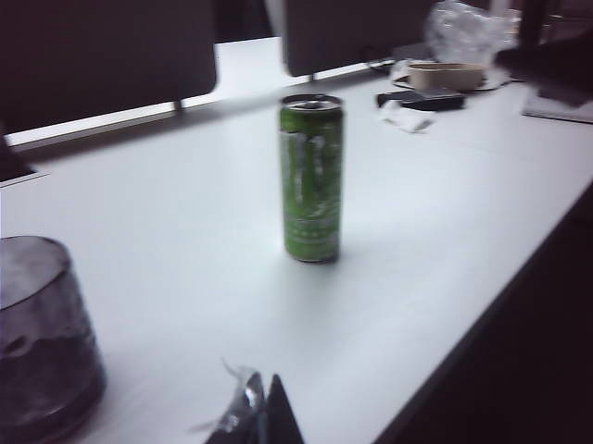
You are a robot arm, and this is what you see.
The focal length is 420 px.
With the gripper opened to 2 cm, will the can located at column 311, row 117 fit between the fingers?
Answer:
No.
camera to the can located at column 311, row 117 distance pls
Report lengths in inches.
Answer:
Approximately 13.0 in.
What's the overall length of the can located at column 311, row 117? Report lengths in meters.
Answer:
Approximately 0.151 m.
